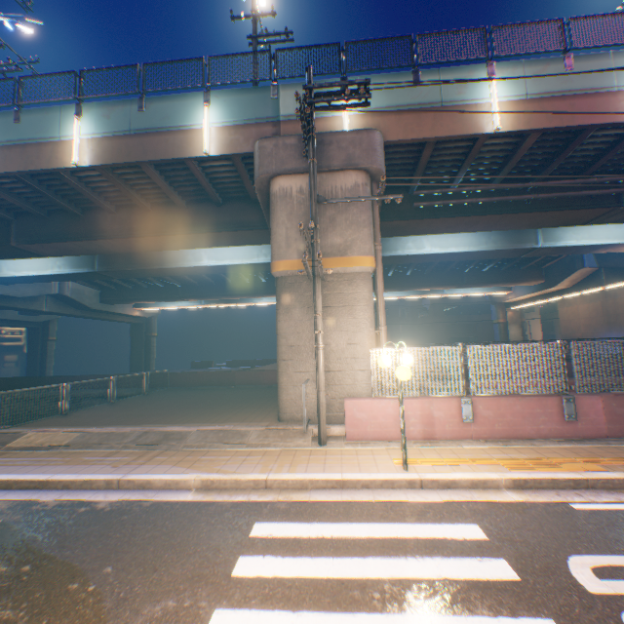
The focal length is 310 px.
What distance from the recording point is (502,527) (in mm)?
4289

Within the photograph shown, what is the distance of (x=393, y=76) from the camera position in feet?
36.1

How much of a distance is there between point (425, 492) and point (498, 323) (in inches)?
1567

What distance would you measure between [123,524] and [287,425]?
174 inches

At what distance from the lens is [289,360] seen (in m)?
9.52

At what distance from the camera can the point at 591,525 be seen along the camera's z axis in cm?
429

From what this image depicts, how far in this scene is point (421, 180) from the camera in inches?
538

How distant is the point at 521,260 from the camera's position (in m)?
28.1

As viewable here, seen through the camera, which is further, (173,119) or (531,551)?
(173,119)

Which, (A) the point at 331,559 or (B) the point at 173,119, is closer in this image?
(A) the point at 331,559

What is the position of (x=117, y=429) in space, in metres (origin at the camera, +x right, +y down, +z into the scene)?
(-5.47, 3.31, 8.78)

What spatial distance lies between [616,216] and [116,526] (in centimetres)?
2087

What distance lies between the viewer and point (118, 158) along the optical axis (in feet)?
37.9

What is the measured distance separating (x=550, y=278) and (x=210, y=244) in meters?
29.4

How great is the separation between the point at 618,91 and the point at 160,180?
16576mm

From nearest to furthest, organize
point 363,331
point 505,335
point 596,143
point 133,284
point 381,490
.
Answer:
point 381,490 → point 363,331 → point 596,143 → point 133,284 → point 505,335

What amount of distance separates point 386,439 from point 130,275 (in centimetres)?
2123

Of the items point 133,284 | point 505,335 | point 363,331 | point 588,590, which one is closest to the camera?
point 588,590

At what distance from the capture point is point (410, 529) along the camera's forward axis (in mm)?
4316

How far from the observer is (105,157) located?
11586 millimetres

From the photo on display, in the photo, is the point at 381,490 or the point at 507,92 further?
the point at 507,92

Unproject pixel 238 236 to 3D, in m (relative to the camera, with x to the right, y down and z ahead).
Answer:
(-3.57, -3.67, 15.15)

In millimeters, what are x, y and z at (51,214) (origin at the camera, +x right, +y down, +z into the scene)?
(-12846, -4778, 15367)
